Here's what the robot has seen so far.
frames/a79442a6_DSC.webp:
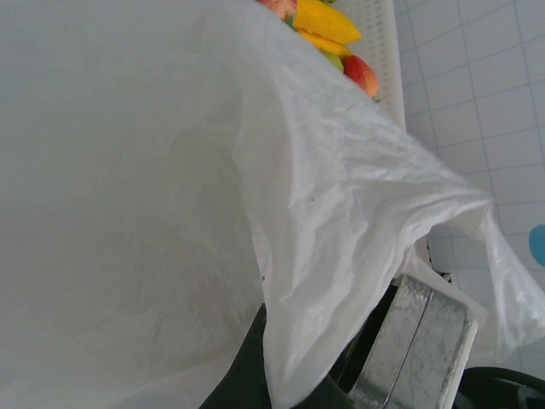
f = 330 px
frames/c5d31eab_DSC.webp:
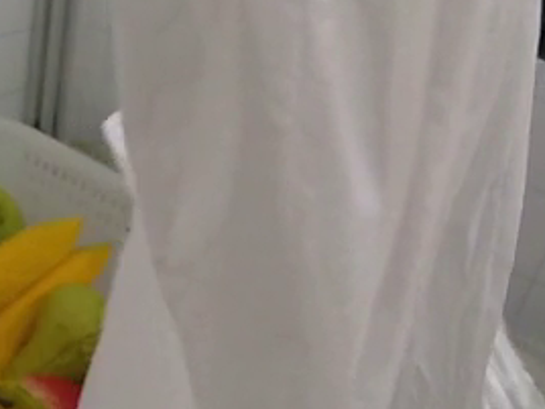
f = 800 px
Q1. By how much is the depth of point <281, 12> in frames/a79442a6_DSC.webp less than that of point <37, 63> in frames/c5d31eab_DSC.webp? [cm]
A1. 60

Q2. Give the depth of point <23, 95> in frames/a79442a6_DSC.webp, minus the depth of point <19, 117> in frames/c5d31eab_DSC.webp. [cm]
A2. -67

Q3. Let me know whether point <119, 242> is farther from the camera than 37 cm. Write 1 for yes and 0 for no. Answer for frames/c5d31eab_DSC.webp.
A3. 1

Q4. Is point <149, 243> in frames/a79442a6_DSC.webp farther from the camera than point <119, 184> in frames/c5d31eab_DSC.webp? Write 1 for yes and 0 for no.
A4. 0

